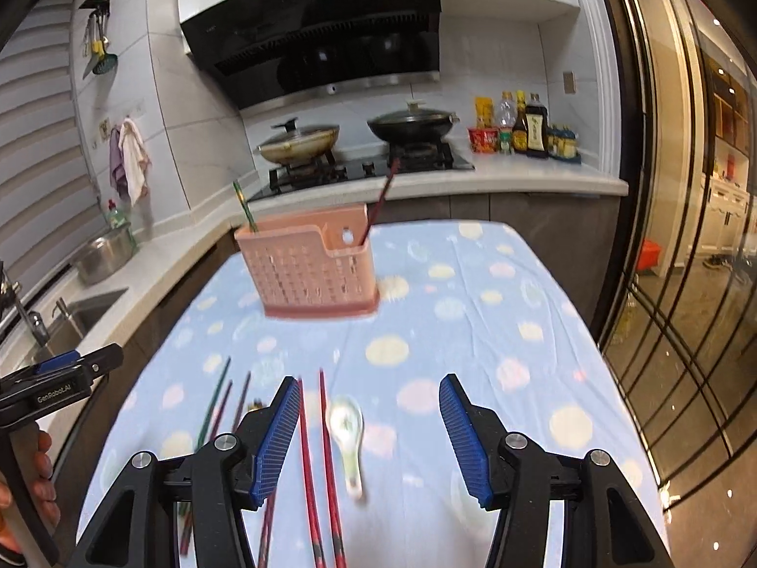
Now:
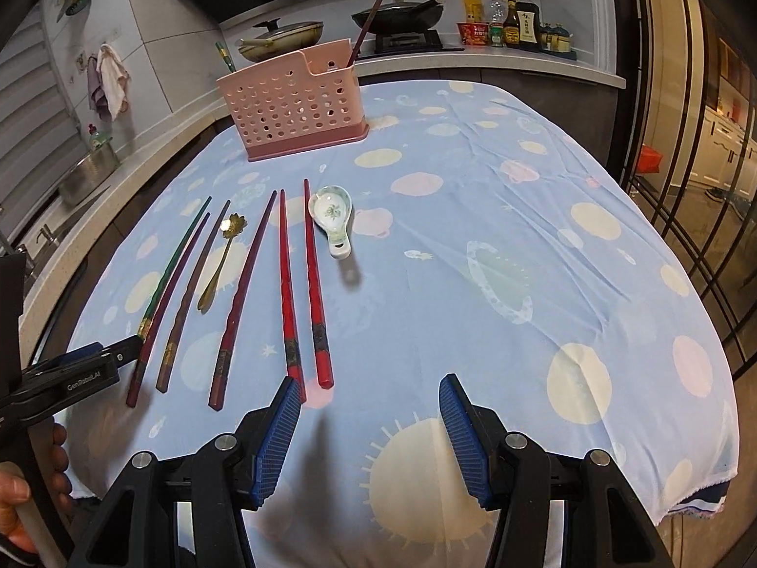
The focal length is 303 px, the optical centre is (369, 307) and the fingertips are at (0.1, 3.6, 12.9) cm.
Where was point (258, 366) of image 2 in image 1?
[292, 556]
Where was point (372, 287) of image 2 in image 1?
[377, 506]
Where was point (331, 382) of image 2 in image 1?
out of view
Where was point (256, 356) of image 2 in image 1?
[290, 549]
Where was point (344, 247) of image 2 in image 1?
[357, 485]
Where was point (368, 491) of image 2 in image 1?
out of view
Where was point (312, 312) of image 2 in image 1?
[331, 524]
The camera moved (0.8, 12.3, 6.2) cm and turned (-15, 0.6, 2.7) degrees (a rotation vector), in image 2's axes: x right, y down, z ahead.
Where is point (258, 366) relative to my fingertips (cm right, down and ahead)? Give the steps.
Match in image 1: (292, 556)
Lens distortion: too large to triangulate
Estimated depth ≈ 17.4 cm
Right of the camera ≈ -6.8 cm
Down from the camera ≈ 3.6 cm
From the fingertips = (right, down, depth) - fingertips = (-6.8, 3.6, 17.4) - (0.1, 3.6, 12.9) = (-6.9, 0.0, 4.5) cm
If I closed now, would that point be between the fingertips? no
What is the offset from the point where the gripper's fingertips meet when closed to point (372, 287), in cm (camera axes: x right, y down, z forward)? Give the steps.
Match in image 1: (377, 506)
Lens distortion: too large to triangulate
Estimated depth ≈ 19.7 cm
Right of the camera = (x - centre x) × depth / focal length = (372 - 369) × 19.7 / 303 = 0.2 cm
Down from the camera = (y - centre y) × depth / focal length = (287 - 307) × 19.7 / 303 = -1.3 cm
From the fingertips = (right, down, depth) - fingertips = (0.2, -1.3, 19.7) - (0.1, 3.6, 12.9) = (0.1, -4.9, 6.8) cm
If I closed now, would that point be between the fingertips? no
